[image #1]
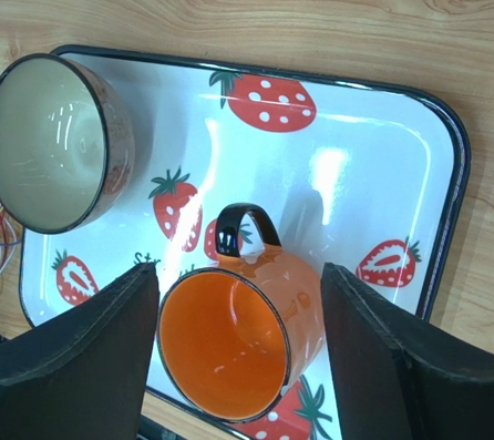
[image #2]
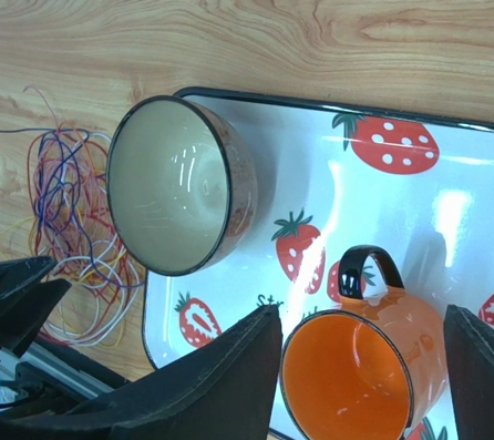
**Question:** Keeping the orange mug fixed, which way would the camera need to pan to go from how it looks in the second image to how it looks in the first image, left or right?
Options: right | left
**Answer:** right

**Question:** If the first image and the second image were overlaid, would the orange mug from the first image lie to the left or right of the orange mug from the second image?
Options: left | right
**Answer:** left

